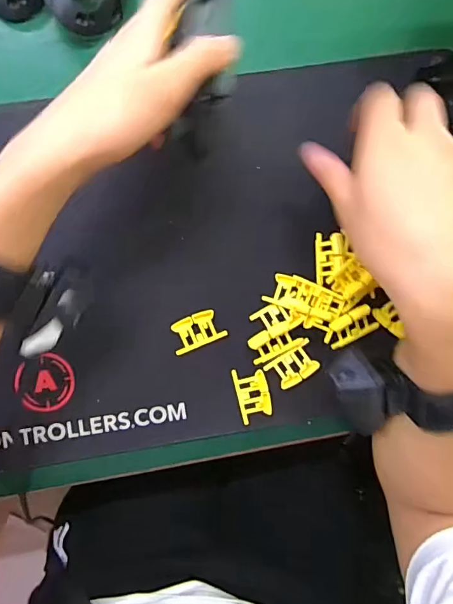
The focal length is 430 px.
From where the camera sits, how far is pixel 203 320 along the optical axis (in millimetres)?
354

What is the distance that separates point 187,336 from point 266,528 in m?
0.327

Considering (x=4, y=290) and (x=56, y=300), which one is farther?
(x=56, y=300)

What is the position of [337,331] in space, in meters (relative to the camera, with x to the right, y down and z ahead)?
(0.091, 0.024, 0.356)

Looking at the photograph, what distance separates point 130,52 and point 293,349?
24.2 centimetres

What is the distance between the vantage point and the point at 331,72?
1.201 ft

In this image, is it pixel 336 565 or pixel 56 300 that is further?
pixel 336 565

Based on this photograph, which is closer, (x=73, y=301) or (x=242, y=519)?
(x=73, y=301)

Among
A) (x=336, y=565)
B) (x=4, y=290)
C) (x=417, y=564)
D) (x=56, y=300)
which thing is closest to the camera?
(x=4, y=290)

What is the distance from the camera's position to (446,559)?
0.303 meters

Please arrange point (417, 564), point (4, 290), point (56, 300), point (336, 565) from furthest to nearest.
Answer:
point (336, 565) > point (417, 564) > point (56, 300) > point (4, 290)

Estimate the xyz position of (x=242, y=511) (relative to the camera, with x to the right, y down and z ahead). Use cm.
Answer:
(2.1, 26.9, 54.9)

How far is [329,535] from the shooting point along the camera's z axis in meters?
0.515

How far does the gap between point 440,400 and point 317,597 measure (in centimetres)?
35.8

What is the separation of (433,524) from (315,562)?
0.226 metres

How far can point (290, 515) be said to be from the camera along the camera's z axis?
21.10 inches

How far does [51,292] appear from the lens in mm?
277

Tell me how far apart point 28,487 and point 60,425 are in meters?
0.058

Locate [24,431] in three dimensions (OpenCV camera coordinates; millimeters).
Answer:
(-165, 106, 345)

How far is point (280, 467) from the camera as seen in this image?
0.556 metres

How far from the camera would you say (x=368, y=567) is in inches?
19.43

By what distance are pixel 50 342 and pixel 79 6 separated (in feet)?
0.906

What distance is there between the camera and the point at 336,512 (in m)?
0.520
